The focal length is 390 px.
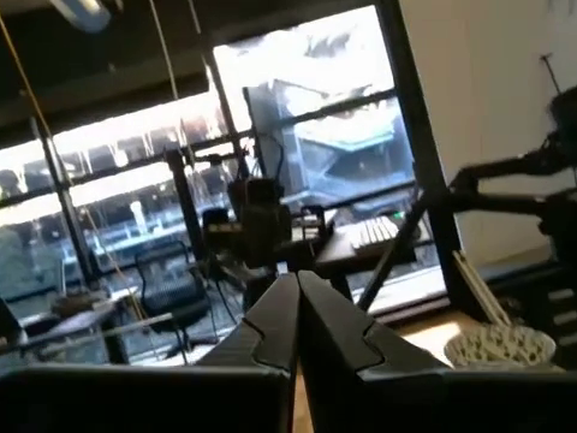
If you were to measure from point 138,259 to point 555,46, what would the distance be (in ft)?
11.154

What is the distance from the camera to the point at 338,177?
3.194 m

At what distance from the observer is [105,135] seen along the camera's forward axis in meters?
3.000

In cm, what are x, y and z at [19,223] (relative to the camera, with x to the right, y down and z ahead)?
(-215.7, 5.3, 295.7)

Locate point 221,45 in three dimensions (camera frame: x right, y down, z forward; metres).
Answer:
(-0.528, -1.345, 3.029)

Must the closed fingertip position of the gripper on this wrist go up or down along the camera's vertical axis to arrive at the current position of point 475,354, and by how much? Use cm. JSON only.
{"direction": "down", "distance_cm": 16.6}

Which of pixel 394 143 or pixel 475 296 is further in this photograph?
pixel 394 143

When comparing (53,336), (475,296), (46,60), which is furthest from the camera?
(46,60)

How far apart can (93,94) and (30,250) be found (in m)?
1.350

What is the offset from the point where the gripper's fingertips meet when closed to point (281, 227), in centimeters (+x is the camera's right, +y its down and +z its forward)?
(-1.4, -0.3, 47.2)

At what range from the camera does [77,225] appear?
9.864 feet

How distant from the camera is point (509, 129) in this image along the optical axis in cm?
275.8

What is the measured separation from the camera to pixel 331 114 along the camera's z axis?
3170 millimetres

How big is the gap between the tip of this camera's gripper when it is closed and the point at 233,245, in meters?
0.493

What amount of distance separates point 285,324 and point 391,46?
0.755 meters

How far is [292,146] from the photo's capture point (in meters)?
3.151

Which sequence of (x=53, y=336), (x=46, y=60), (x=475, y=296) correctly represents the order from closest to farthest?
(x=475, y=296)
(x=53, y=336)
(x=46, y=60)

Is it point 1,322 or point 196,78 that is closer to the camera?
point 1,322

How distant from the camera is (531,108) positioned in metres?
2.770

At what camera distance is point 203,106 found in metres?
3.080

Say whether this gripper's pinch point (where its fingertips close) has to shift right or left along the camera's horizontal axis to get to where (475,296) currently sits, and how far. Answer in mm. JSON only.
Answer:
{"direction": "right", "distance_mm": 325}

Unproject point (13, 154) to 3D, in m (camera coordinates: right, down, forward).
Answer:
(-2.172, -0.490, 2.913)

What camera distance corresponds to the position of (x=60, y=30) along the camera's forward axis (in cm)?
273.7

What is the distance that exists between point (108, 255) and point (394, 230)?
256.1cm

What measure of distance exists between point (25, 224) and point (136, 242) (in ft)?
2.925

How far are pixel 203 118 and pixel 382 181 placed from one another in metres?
1.534

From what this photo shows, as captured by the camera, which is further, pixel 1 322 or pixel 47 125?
pixel 47 125
